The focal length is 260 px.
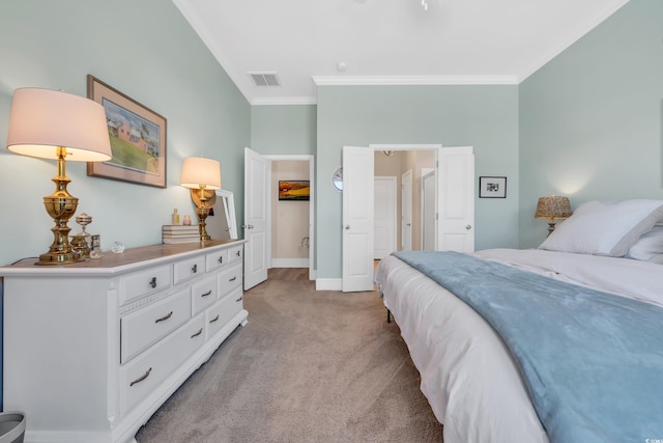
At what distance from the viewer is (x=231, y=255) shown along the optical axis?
2.22 m

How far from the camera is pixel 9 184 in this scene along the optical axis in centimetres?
116

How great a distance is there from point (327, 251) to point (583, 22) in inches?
147

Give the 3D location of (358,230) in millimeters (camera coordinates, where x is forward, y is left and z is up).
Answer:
(3686, -390, -133)

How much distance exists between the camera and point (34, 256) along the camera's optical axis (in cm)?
124

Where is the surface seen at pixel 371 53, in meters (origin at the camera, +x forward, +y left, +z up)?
(3.16, -0.49, 2.05)

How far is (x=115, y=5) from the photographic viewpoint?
1693 millimetres

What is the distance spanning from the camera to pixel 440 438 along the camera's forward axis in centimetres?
121

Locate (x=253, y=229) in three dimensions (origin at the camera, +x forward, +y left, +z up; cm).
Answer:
(380, 115, -12)

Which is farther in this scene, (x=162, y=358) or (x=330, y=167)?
(x=330, y=167)

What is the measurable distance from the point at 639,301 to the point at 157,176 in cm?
282

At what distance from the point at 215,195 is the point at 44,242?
1.79 metres

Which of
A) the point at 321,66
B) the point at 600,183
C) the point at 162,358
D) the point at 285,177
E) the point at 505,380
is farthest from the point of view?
the point at 285,177

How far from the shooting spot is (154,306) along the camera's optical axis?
4.31 feet

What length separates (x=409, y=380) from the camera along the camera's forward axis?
1631 millimetres

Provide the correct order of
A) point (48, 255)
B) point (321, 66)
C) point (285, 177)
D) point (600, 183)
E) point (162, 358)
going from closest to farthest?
point (48, 255) < point (162, 358) < point (600, 183) < point (321, 66) < point (285, 177)

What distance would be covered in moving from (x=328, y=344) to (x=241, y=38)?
329 centimetres

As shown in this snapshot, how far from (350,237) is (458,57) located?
2.66 metres

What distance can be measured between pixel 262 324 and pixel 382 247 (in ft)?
14.4

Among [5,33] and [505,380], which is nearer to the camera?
[505,380]

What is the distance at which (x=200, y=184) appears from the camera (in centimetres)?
223

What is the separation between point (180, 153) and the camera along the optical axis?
242 centimetres

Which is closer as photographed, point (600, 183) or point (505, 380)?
point (505, 380)
